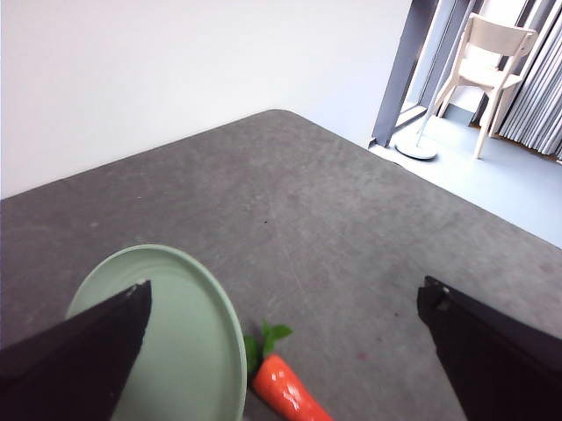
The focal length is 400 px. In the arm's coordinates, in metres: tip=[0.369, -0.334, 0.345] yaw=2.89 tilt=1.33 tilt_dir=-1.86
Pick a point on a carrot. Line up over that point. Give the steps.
Carrot: at (285, 389)
Going straight down, the gripper lands: below the picture
Error right in the picture ≈ 0.038 m
Error up in the picture ≈ 0.138 m
Picture right, in the arm's axes = (cos(yaw), sin(yaw)) = (cos(2.89), sin(2.89)) = (-0.969, 0.249)
Picture up, in the arm's axes = (-sin(yaw), cos(yaw)) = (-0.249, -0.969)
Move = error right × picture right + error up × picture up = 0.038 × (-0.969, 0.249) + 0.138 × (-0.249, -0.969) = (-0.071, -0.124) m
New position = tip + move = (0.369, -0.334) + (-0.071, -0.124) = (0.298, -0.458) m
Distance to move = √((-0.071)² + (-0.124)²) = 0.143 m
Lined up before moving (within 0.02 m)? 0.143 ≥ 0.02, so no
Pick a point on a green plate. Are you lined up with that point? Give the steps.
Green plate: at (176, 333)
Going straight down, the gripper lands: below the picture
Error right in the picture ≈ -0.071 m
Error up in the picture ≈ 0.140 m
Picture right, in the arm's axes = (cos(yaw), sin(yaw)) = (cos(2.89), sin(2.89)) = (-0.969, 0.249)
Picture up, in the arm's axes = (-sin(yaw), cos(yaw)) = (-0.249, -0.969)
Move = error right × picture right + error up × picture up = -0.071 × (-0.969, 0.249) + 0.140 × (-0.249, -0.969) = (0.034, -0.153) m
New position = tip + move = (0.369, -0.334) + (0.034, -0.153) = (0.403, -0.487) m
Distance to move = √(0.034² + (-0.153)²) = 0.157 m
Lined up (within 0.02 m)? 0.157 ≥ 0.02, so no
